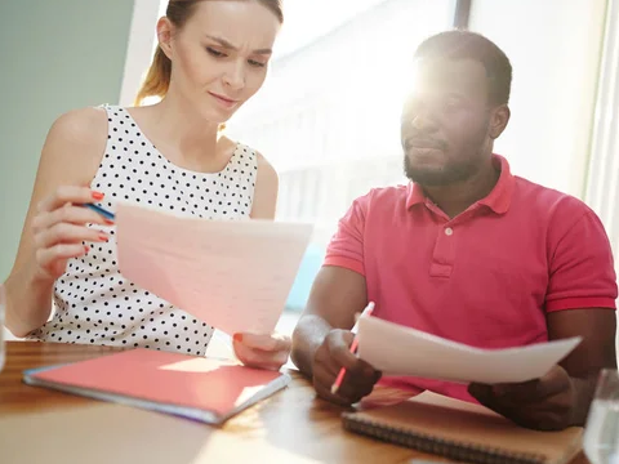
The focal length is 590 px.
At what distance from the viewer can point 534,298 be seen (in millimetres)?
1260

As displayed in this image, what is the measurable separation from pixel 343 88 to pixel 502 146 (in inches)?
35.5

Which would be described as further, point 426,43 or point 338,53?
point 338,53

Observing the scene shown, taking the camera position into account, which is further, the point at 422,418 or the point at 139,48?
the point at 139,48

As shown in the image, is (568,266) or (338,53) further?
(338,53)

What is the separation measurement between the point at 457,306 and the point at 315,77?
2433mm

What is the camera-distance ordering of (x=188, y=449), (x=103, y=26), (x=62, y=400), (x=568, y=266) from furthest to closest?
(x=103, y=26)
(x=568, y=266)
(x=62, y=400)
(x=188, y=449)

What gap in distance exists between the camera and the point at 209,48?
4.20 feet

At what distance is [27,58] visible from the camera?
2032 mm

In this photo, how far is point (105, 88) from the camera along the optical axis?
7.08 ft

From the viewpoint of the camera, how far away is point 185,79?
1.33 m

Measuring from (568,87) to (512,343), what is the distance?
6.11 ft

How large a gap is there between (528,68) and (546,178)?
554mm

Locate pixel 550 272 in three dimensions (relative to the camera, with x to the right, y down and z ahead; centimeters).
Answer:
(51, 9, 126)

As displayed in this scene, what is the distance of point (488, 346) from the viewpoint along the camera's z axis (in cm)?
128

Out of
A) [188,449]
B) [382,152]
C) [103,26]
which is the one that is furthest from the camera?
[382,152]

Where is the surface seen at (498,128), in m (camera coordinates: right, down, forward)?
(0.50, -0.27, 1.56)

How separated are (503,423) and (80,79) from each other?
1901 millimetres

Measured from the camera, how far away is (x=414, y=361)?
0.68 meters

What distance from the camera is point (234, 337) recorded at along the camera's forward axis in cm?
94

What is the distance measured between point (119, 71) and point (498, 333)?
5.36ft

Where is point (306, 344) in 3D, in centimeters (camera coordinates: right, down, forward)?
(-1, 21, 109)

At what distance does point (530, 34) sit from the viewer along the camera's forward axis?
2.89 metres
